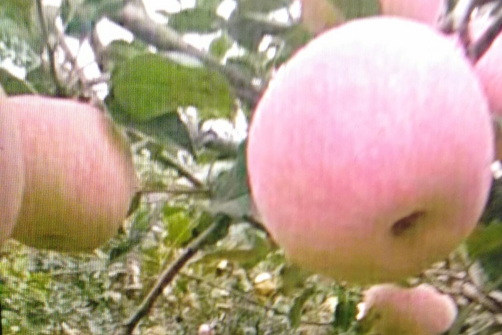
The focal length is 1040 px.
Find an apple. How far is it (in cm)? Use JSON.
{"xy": [371, 150], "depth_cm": 35.9}
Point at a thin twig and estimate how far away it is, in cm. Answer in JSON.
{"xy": [133, 319], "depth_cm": 43.1}
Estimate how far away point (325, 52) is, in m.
0.372
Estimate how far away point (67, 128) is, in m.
0.418
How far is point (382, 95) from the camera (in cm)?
36.3
